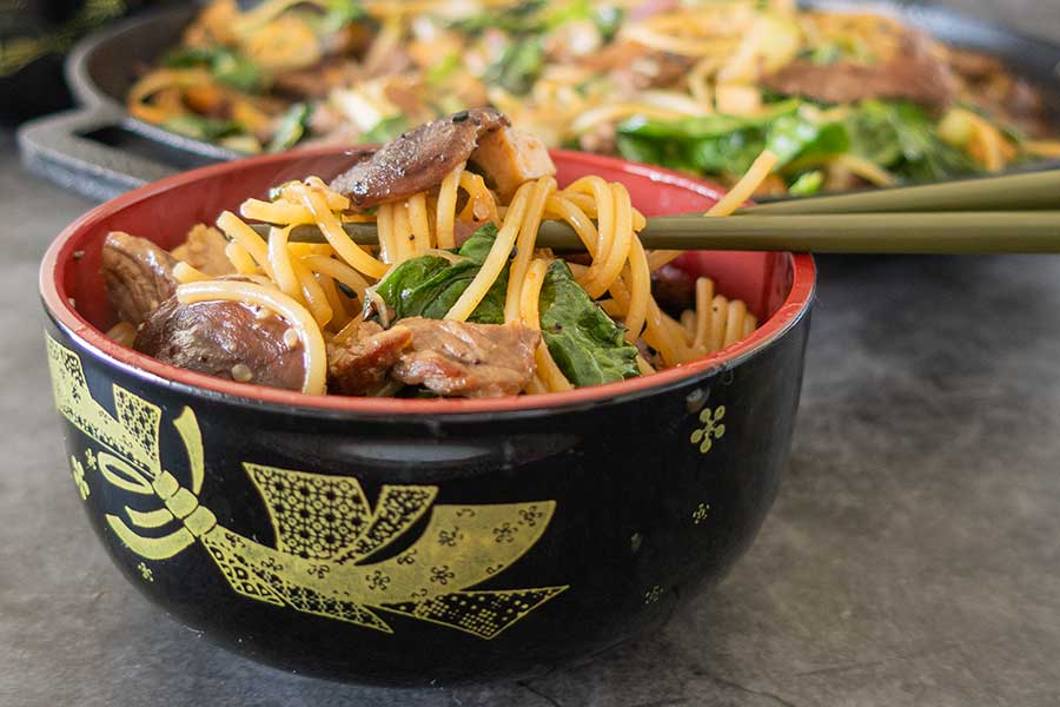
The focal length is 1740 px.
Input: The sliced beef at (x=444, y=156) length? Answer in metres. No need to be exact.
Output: 0.04 metres
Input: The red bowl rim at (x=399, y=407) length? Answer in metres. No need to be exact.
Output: 0.12 metres
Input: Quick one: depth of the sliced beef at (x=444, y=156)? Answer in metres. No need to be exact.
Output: 0.32 metres
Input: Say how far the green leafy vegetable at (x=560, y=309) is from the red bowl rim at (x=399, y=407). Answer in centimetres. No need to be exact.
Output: 6 centimetres
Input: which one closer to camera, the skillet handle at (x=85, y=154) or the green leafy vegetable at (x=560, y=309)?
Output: the green leafy vegetable
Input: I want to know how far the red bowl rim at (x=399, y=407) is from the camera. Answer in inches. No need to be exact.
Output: 10 inches
